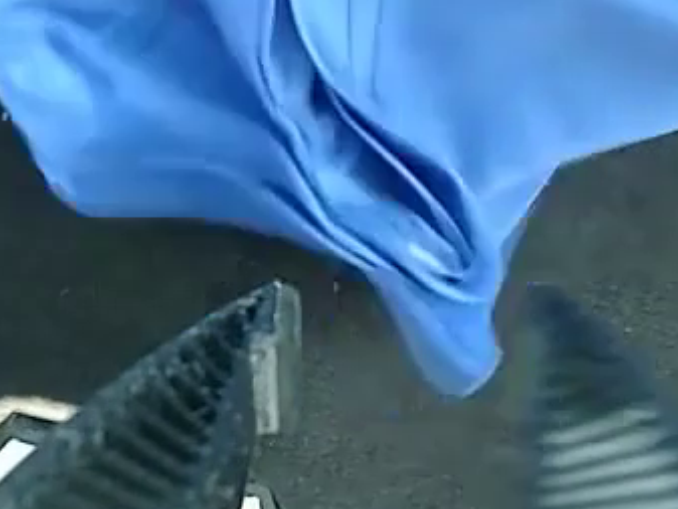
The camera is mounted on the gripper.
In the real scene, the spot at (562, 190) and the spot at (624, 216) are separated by 0.017 m, point to point.
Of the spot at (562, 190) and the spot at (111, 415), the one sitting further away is the spot at (562, 190).
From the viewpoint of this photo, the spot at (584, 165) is 0.209 m away.
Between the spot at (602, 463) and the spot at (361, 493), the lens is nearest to the spot at (602, 463).
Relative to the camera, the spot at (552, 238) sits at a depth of 0.216 m.
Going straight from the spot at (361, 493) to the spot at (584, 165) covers 0.103 m.
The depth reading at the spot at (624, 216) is 0.214 m.
